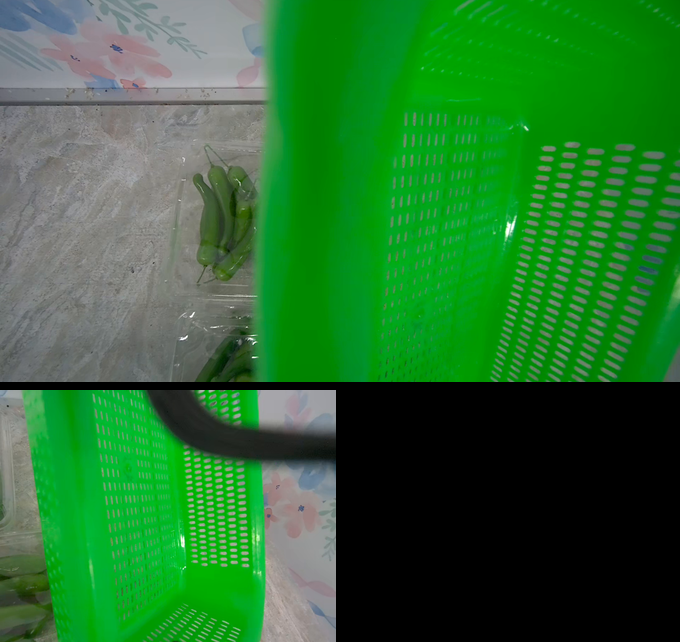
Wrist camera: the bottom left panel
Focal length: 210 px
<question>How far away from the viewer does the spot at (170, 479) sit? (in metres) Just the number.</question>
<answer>0.271</answer>
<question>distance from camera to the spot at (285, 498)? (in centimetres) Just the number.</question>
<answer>53.5</answer>
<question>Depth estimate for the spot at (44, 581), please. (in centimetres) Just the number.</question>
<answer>20.2</answer>
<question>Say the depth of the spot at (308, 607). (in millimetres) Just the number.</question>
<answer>456</answer>
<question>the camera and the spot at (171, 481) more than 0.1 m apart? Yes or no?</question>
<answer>Yes</answer>
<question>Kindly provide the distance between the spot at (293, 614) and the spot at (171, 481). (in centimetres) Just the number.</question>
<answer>34.8</answer>
